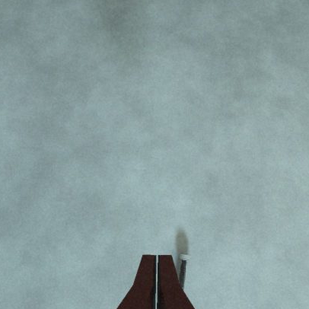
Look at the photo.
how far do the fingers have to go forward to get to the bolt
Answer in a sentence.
The bolt is 0.098 meters ahead.
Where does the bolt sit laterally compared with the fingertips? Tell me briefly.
0.022 meters to the right or so.
